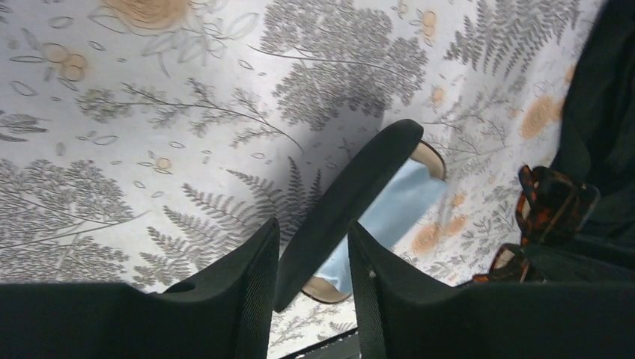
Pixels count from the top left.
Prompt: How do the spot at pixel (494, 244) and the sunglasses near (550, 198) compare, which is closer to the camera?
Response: sunglasses near (550, 198)

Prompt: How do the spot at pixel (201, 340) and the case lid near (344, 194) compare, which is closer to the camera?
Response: spot at pixel (201, 340)

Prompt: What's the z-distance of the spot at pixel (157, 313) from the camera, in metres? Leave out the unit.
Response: 0.042

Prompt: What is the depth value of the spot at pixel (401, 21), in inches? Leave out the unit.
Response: 8.5

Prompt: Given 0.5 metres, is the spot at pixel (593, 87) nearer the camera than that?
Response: yes

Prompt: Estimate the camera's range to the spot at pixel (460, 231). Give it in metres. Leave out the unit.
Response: 0.378

